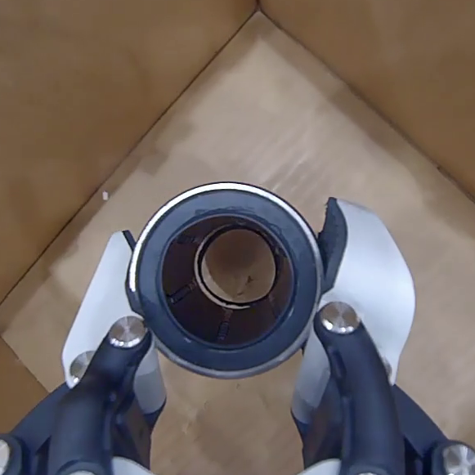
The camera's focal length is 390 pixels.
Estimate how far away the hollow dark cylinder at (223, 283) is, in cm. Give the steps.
Actual span ≈ 4.9 cm
Endpoints: (195, 372), (254, 186)
Apparent span = √((254 - 195)² + (372 - 186)²) = 195 px
Distance = focal length · actual span / apparent span = 390 · 4.9 / 195 = 9.8 cm
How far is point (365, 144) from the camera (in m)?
0.180
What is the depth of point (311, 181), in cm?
18.5
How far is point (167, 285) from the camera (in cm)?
10.3
